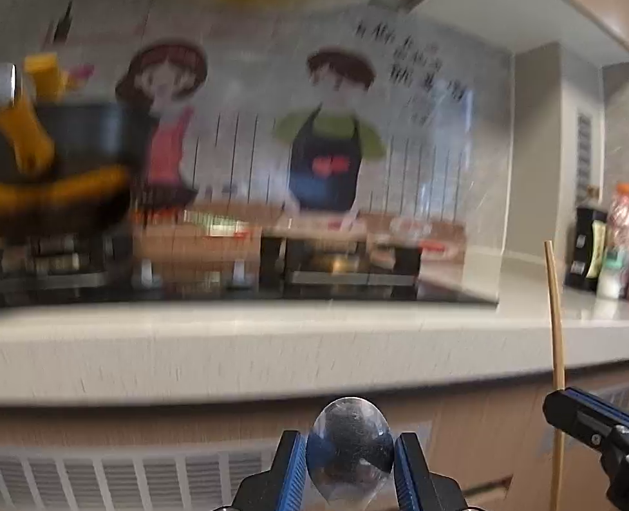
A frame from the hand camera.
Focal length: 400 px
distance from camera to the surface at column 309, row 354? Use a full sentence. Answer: The surface at column 309, row 354 appears at a camera distance of 282 mm.
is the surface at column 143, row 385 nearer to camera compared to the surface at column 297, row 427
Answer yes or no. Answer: Yes
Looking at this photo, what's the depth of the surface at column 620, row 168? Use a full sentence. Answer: The surface at column 620, row 168 sits 830 mm from the camera.
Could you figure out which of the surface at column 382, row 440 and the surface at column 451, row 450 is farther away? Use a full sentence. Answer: Measured from the camera, the farther of the surface at column 382, row 440 and the surface at column 451, row 450 is the surface at column 451, row 450.
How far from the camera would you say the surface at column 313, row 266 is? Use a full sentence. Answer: The range from the camera to the surface at column 313, row 266 is 577 mm.
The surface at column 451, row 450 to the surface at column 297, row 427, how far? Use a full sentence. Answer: The distance of the surface at column 451, row 450 from the surface at column 297, row 427 is about 180 mm.
